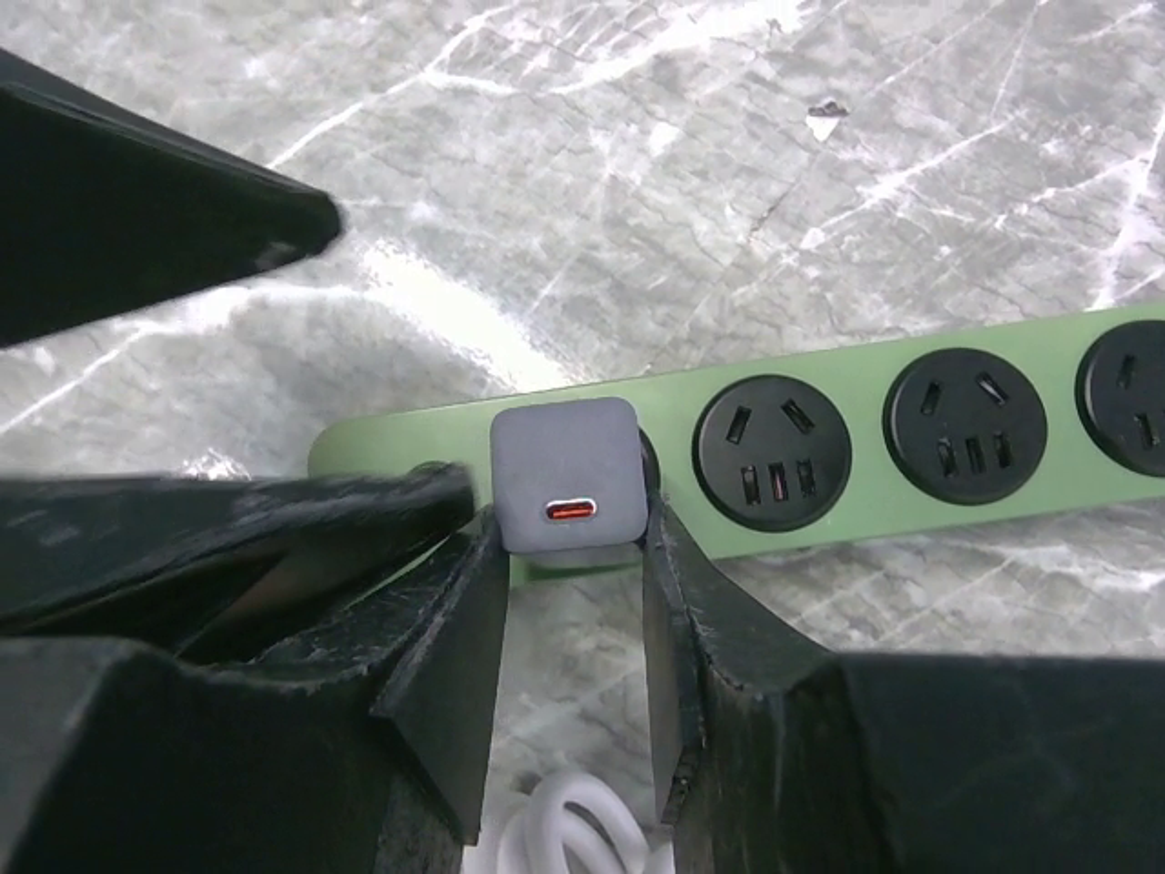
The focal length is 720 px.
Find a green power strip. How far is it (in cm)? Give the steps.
Position in the image: (880, 505)
Edges: (734, 365), (760, 553)
Apparent size = √((760 - 734)² + (553 - 365)²) = 190 px
Real size ≈ 4.4 cm
Distance from the camera = focal length · real size / apparent size = 720 · 4.4 / 190 = 16.7 cm
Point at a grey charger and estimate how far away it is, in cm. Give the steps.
Position in the image: (565, 459)
Edges: (492, 490), (642, 477)
Apparent size = √((642 - 492)² + (490 - 477)²) = 151 px
Real size ≈ 2.7 cm
Distance from the camera = focal length · real size / apparent size = 720 · 2.7 / 151 = 12.9 cm
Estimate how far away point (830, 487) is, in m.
0.159
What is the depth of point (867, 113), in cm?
20.9
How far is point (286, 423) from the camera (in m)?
0.206
